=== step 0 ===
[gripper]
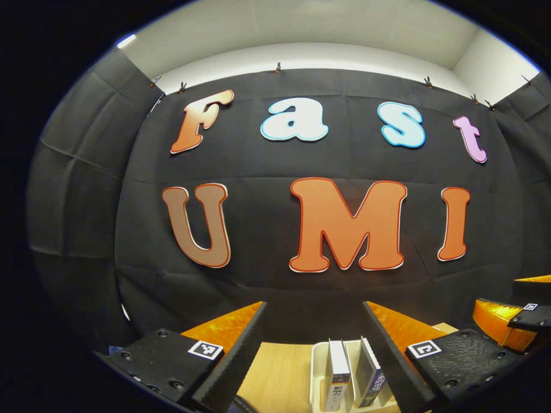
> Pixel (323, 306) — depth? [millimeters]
531 mm
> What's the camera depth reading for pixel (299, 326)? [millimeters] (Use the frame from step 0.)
549 mm
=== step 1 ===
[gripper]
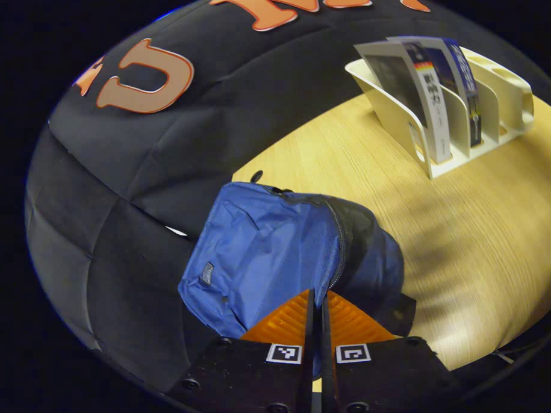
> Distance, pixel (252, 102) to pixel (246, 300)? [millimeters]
563 mm
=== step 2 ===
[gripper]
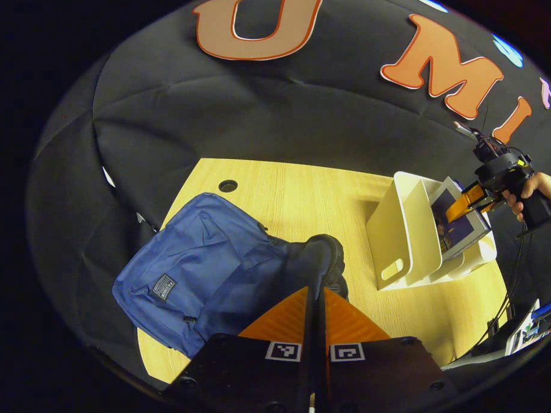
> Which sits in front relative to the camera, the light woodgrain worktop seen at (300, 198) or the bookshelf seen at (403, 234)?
the bookshelf
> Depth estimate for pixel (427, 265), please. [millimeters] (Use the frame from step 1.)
178 mm
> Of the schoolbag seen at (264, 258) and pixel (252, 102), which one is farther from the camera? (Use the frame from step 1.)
pixel (252, 102)
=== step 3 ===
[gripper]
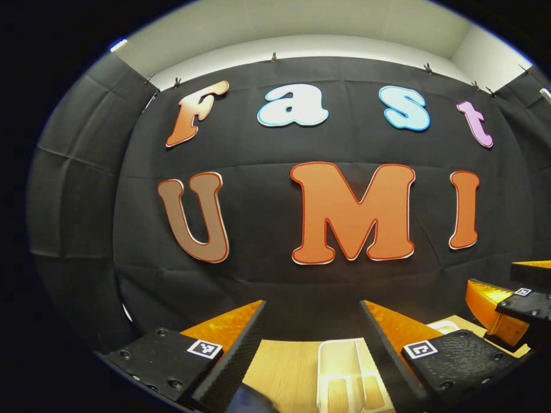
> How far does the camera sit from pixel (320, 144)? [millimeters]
510 mm
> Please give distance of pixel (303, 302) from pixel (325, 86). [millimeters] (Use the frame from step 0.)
884 mm
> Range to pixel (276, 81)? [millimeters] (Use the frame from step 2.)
361 mm
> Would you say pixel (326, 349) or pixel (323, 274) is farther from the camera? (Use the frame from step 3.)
pixel (323, 274)
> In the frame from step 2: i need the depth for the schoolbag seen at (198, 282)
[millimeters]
276 mm
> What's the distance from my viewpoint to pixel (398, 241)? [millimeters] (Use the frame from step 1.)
225 mm
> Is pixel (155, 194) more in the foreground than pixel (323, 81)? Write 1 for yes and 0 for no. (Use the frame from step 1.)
0
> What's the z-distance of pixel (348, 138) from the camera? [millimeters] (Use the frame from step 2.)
494 mm
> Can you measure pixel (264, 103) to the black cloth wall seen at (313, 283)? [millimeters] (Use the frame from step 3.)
661 mm
